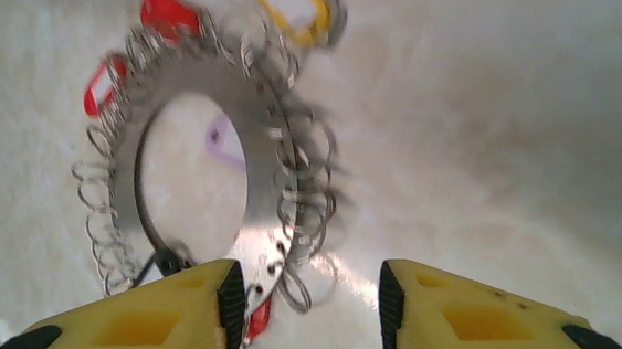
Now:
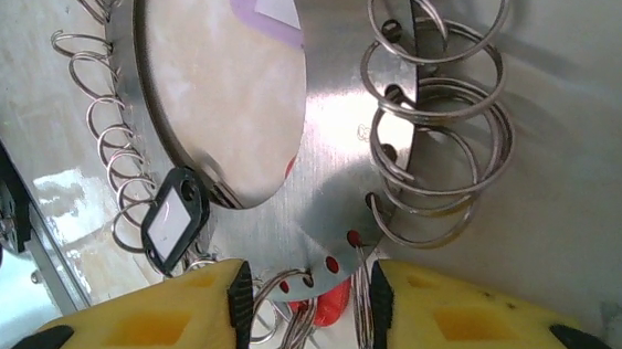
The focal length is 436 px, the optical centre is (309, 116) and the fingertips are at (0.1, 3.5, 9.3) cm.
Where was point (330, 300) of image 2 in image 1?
[257, 318]
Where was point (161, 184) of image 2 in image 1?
[144, 265]
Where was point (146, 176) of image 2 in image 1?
[128, 263]
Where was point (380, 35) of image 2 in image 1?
[281, 163]
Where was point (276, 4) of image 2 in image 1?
[232, 150]
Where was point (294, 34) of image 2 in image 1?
[241, 166]
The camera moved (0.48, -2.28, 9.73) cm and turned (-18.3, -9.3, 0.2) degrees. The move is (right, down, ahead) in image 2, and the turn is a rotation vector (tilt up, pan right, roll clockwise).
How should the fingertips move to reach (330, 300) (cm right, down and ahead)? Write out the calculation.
Match in image 1: (257, 318)
Lens distortion: small
Corrected for the turn = (257, 318) rotated by (18.3, 9.3, -0.2) degrees = (330, 165)
Disparity in y = 165 − 300 = -135 px
Pixels from centre = 165 − 116 = 49 px
Depth = (focal length × move down − pixels from centre × move ahead) ÷ disparity = (436 × (-2.28) − 49 × 9.73) ÷ (-135) = (-994.08 − 476.77) ÷ (-135) = -1470.85 ÷ (-135) = 10.9 cm
Right of the camera = (x − centre x) × depth ÷ focal length = (330 − 309) × 10.9 ÷ 436 = 0.5 cm
Down from the camera = (y − centre y) × depth ÷ focal length = (300 − 116) × 10.9 ÷ 436 = 4.6 cm
From the fingertips = (right, down, depth) − fingertips = (0.5, 4.6, 10.9) − (0.1, 3.5, 9.3) = (0.4, 1.1, 1.6) cm
Between the fingers? maybe
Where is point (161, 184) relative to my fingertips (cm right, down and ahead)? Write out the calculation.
Match in image 1: (144, 265)
Lens distortion: small
Corrected for the turn = (144, 265) rotated by (18.3, 9.3, -0.2) degrees = (228, 117)
Disparity in x = 228 − 161 = 67 px
Pixels from centre = 228 − 309 = -81 px
Depth = (focal length × move right − pixels from centre × move ahead) ÷ disparity = (436 × 0.48 − (-81) × 9.73) ÷ 67 = (209.28 − (-788.13)) ÷ 67 = 997.41 ÷ 67 = 14.9 cm
Right of the camera = (x − centre x) × depth ÷ focal length = (161 − 309) × 14.9 ÷ 436 = -5.1 cm
Down from the camera = (y − centre y) × depth ÷ focal length = (184 − 116) × 14.9 ÷ 436 = 2.3 cm
From the fingertips = (right, down, depth) − fingertips = (-5.1, 2.3, 14.9) − (0.1, 3.5, 9.3) = (-5.2, -1.2, 5.6) cm
Between the fingers? no
